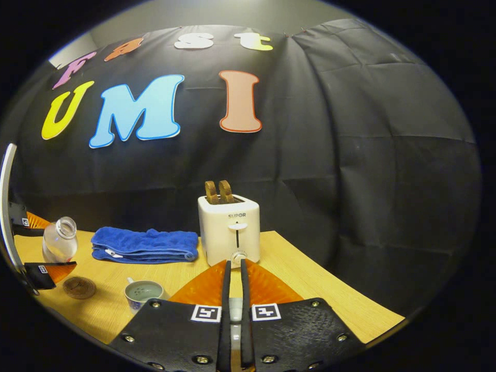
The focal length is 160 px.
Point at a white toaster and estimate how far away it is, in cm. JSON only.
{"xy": [229, 221], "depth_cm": 31.0}
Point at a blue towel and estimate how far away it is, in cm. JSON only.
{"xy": [151, 247], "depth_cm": 36.9}
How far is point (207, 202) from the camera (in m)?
0.390
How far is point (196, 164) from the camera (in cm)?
51.9
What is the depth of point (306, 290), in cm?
21.7
